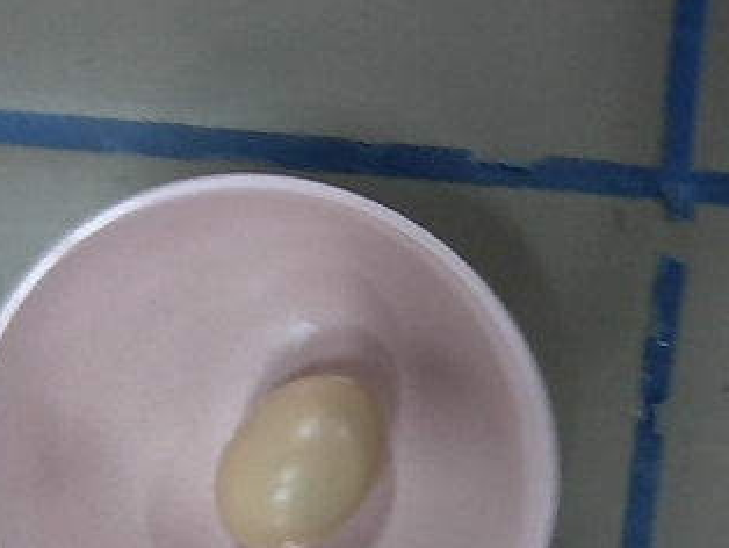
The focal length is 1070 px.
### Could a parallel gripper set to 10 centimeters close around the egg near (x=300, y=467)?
Yes.

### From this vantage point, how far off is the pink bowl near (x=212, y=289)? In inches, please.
12.4 inches.

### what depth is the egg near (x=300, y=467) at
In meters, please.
0.300 meters.

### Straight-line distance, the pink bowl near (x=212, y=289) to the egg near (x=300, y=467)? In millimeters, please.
60 millimeters.

